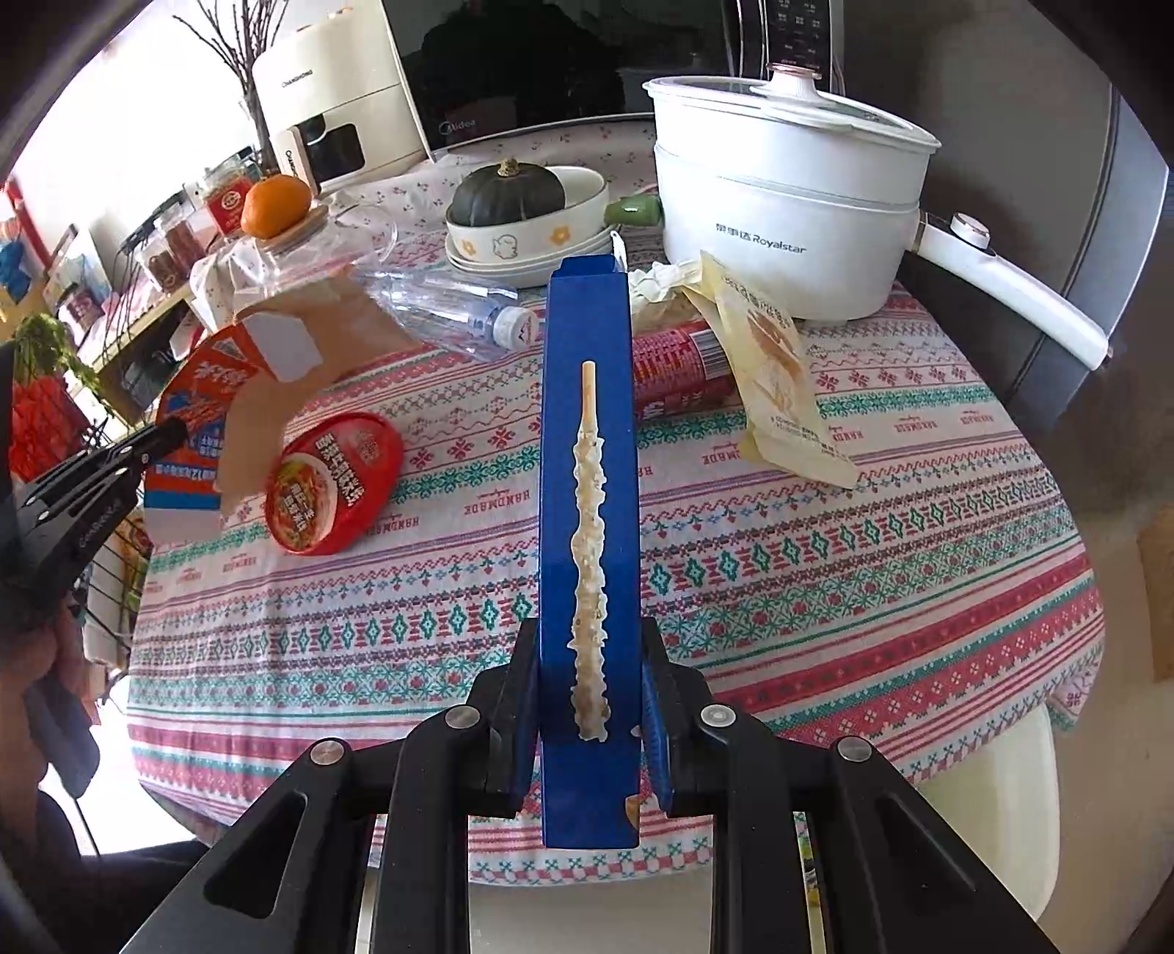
required jaw opening for the blue carton (cm)	2.3
range to the blue carton (cm)	11.0
